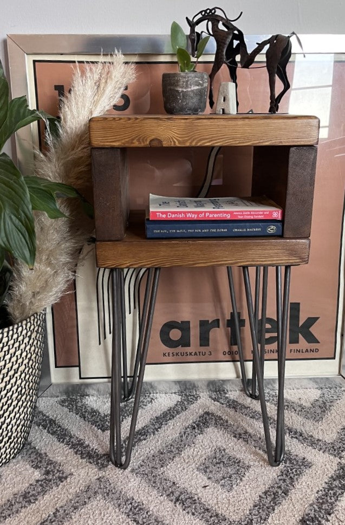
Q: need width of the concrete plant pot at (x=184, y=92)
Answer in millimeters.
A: Around 72 mm
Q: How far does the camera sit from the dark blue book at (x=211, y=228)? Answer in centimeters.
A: Around 108 cm
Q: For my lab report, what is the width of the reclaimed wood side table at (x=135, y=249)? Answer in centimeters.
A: Around 34 cm
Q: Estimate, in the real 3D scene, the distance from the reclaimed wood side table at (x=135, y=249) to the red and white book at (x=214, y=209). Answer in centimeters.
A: Around 14 cm
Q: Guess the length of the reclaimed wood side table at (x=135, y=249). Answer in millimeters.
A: Around 560 mm
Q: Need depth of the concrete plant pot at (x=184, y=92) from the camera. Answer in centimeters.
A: Around 110 cm
